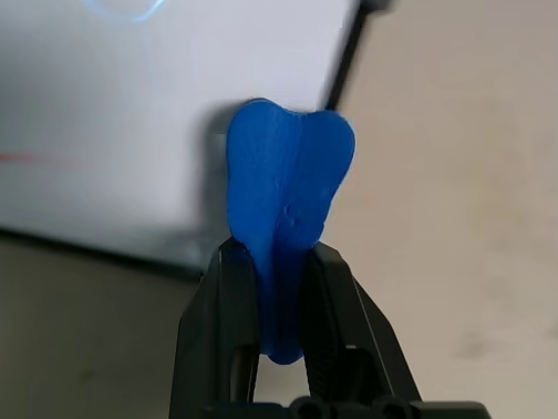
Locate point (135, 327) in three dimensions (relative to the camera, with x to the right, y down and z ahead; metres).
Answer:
(-0.051, 0.042, 0.153)

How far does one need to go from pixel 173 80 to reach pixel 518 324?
156mm

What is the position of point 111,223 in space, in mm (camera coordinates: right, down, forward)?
(-55, 5, 141)

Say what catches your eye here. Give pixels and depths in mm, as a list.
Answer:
- blue eraser [288,177]: 114 mm

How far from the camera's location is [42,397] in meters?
0.154

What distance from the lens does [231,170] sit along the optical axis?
110 millimetres

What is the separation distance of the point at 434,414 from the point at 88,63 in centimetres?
12.2

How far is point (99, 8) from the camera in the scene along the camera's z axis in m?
0.119

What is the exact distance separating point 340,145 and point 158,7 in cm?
6.3

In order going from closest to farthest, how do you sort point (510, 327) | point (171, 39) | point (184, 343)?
point (184, 343)
point (171, 39)
point (510, 327)

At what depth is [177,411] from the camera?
73mm

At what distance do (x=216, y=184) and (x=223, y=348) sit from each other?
70 millimetres

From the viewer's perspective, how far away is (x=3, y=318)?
0.147 meters

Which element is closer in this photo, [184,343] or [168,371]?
[184,343]

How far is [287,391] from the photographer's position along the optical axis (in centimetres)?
16.8

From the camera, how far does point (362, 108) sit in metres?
0.141

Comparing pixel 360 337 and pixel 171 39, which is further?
pixel 171 39

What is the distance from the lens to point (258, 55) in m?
0.128
